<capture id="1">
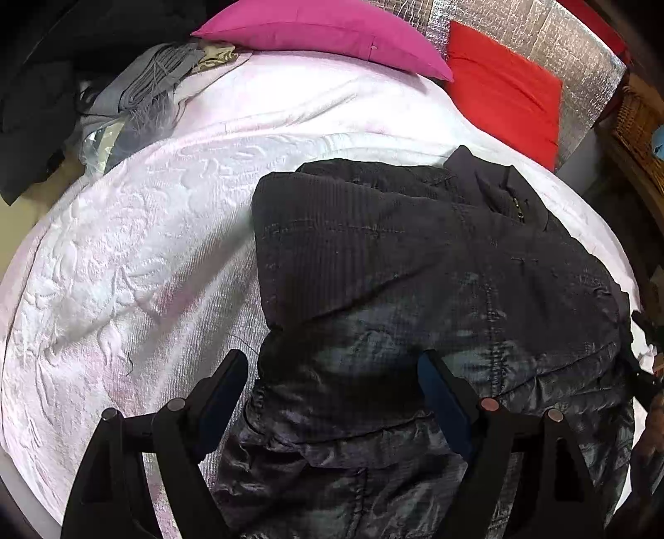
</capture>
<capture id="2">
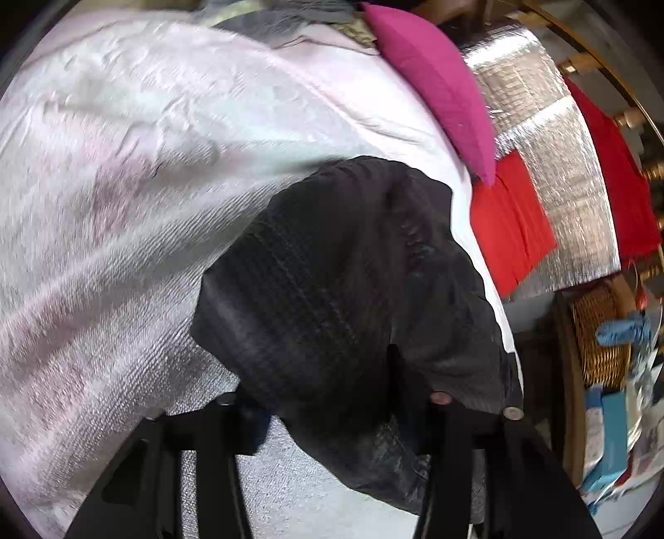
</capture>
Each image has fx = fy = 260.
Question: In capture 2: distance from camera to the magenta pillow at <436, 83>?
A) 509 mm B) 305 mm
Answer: B

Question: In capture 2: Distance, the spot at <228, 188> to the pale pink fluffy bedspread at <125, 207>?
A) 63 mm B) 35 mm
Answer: A

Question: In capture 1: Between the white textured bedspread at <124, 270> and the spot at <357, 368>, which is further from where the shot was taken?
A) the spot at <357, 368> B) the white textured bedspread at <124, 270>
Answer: B

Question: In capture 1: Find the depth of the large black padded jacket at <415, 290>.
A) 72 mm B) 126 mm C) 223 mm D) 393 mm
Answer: B

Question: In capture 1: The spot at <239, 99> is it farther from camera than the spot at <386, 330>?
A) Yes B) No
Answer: A

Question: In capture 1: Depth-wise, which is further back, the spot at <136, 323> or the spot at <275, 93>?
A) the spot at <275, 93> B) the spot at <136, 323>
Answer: A

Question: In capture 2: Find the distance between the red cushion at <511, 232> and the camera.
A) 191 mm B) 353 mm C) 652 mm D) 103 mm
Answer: C

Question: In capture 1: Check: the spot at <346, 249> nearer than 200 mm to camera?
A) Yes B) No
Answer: A

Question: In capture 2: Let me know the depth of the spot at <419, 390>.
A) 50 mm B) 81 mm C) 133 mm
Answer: B

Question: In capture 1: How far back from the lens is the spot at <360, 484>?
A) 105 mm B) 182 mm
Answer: A

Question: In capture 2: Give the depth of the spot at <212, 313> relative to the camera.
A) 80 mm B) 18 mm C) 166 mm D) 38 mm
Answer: A

